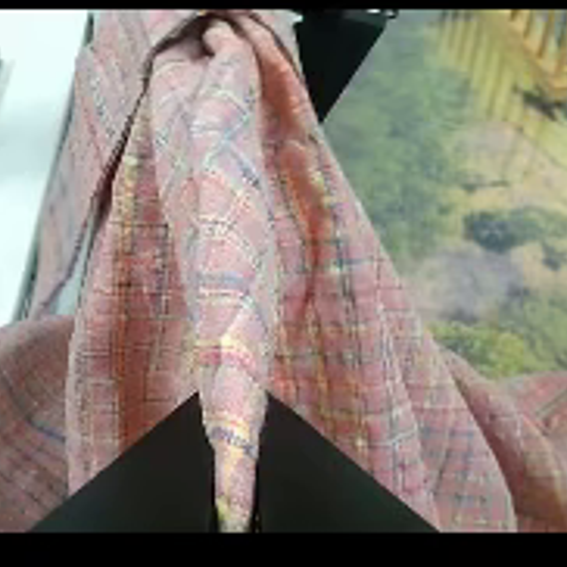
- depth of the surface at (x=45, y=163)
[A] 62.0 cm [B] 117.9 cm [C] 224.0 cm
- A
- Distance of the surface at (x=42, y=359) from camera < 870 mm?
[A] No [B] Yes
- B
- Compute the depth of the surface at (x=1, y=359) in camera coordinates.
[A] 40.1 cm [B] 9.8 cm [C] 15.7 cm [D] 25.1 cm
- A
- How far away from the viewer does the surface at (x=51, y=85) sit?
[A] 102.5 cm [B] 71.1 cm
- B
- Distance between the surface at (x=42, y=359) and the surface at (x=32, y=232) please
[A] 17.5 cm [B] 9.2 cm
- A
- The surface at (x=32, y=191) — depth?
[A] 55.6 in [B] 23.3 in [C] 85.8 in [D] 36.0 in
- B
